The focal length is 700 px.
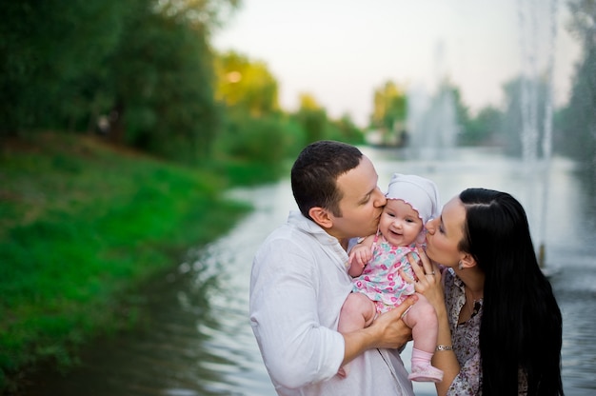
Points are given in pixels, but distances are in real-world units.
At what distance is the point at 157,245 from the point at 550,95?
6783 millimetres

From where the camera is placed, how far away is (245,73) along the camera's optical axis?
191 ft

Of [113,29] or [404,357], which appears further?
[113,29]

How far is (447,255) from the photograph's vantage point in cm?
231

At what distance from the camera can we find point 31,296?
711cm

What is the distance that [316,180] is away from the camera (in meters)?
2.26

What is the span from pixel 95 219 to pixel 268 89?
44.4 m

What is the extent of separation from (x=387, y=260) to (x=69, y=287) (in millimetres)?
5993

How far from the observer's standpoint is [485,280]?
7.38 ft

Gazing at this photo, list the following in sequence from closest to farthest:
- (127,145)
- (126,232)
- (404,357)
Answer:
(404,357), (126,232), (127,145)

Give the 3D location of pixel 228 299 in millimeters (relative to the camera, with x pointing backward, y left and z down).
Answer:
(-8297, 821, 1206)

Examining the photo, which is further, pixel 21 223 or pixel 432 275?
pixel 21 223

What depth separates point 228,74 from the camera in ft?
180

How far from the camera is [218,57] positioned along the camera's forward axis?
28312 millimetres

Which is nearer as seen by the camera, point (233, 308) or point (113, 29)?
point (233, 308)

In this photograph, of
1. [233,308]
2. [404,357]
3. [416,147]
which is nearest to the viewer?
[404,357]

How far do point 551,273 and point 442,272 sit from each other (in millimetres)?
5790

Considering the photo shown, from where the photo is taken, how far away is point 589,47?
820 cm

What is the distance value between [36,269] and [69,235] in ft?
6.19

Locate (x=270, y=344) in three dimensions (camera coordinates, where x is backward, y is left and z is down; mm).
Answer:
(-2025, 79, 424)

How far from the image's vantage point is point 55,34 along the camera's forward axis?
10.7 metres

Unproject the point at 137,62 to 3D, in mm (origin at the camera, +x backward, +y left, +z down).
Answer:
(-22719, 5226, -4420)

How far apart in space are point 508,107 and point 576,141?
5407 mm
